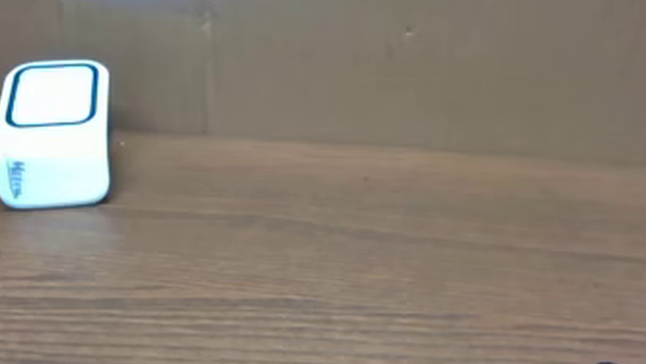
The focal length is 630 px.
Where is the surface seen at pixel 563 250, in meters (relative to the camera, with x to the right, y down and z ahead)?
(0.178, 0.050, 0.485)

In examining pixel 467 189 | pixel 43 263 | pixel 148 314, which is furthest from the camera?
pixel 467 189

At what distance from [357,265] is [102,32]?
0.362m

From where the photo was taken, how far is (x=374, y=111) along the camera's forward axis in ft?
2.054

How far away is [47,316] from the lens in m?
0.386

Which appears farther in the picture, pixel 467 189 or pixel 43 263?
pixel 467 189

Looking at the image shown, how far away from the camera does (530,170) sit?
606 mm

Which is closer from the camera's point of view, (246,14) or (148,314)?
(148,314)

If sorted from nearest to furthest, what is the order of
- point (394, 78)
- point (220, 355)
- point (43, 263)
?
point (220, 355)
point (43, 263)
point (394, 78)

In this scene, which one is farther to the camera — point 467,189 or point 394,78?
point 394,78

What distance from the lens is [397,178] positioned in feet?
1.907

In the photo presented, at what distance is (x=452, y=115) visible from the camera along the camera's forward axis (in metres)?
0.620

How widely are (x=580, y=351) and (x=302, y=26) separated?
366 mm

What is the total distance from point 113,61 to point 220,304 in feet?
1.100

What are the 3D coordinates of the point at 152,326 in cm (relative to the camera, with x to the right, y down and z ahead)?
(-10.5, 8.9, 38.4)

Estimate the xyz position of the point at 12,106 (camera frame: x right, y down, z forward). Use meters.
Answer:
(-0.258, -0.063, 0.504)

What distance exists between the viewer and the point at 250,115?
25.24 inches

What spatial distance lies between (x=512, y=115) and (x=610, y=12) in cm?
12.1

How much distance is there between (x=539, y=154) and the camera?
62.9cm

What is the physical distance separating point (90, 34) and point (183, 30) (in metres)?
0.099

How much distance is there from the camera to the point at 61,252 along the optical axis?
45.0 cm

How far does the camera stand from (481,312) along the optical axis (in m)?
0.413

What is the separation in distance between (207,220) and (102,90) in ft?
0.502
